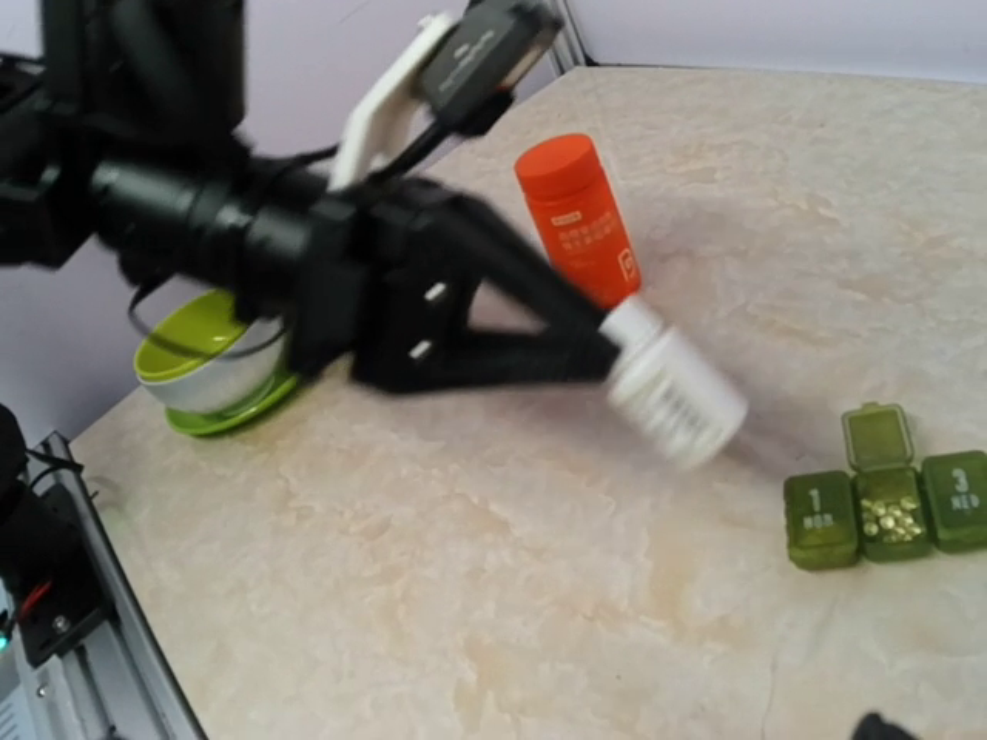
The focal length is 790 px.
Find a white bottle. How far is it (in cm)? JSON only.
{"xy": [676, 384], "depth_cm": 25.5}
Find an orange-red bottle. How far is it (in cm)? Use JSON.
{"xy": [577, 219], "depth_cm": 47.0}
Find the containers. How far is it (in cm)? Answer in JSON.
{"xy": [887, 509], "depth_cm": 30.1}
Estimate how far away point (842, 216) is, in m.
0.491
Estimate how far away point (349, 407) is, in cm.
54.6
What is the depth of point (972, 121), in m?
0.516
